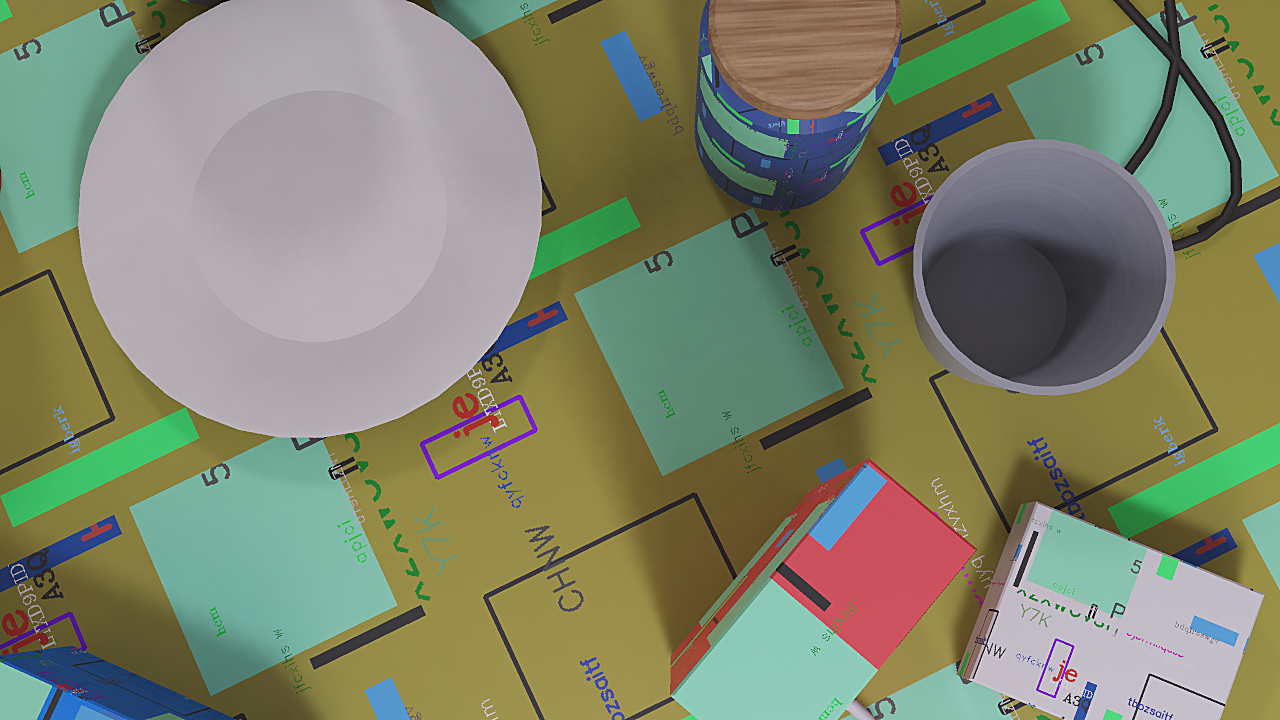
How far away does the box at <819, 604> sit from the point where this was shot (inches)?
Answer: 15.8
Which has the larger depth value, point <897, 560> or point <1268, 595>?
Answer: point <1268, 595>
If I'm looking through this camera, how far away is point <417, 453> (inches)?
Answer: 23.3
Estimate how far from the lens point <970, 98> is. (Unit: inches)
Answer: 23.9
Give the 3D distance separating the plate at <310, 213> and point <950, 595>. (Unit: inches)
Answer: 11.6
